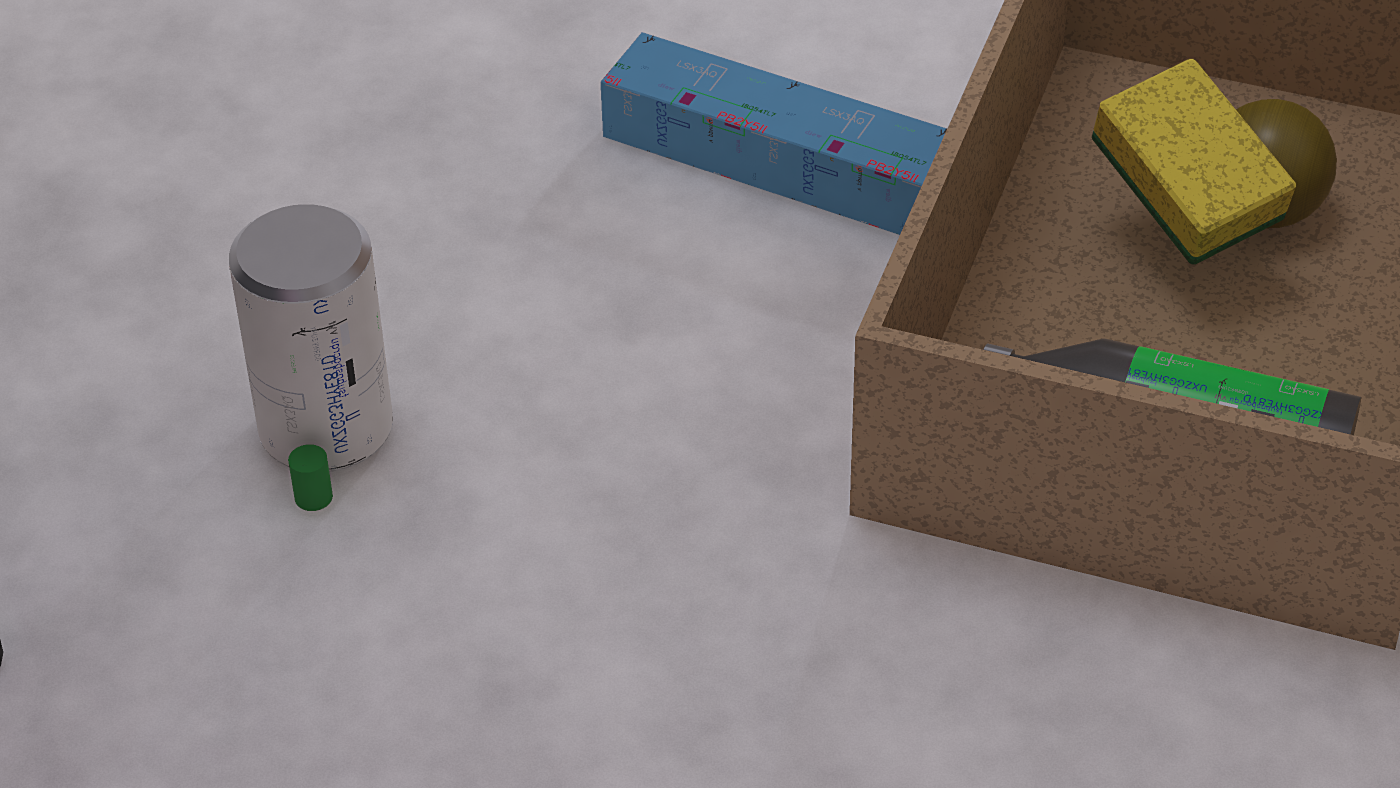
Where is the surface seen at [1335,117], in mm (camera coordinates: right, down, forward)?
(344, -150, 1614)

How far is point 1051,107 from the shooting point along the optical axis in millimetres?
1623

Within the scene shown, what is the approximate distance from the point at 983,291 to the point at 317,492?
357 millimetres

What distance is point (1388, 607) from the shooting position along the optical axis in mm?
1340

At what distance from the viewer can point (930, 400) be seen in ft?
4.420

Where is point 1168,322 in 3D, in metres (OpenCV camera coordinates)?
(0.236, -0.036, 1.505)

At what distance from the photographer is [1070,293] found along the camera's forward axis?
1.521 meters

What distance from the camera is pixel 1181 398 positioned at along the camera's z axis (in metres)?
1.304

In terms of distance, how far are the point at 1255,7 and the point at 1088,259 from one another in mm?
179

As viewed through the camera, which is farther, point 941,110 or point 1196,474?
point 941,110

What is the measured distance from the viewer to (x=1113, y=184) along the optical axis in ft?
5.178

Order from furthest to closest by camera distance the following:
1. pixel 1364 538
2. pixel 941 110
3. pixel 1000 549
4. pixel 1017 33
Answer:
pixel 941 110 → pixel 1017 33 → pixel 1000 549 → pixel 1364 538

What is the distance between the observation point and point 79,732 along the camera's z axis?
1335 mm

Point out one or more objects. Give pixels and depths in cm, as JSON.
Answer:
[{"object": "box", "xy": [768, 131], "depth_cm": 155.6}, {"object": "cap", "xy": [310, 477], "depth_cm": 141.0}]

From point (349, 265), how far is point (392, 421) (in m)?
0.118

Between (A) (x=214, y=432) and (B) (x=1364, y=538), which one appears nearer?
(B) (x=1364, y=538)

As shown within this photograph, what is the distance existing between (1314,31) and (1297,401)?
11.64 inches

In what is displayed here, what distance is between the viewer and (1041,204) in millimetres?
1568
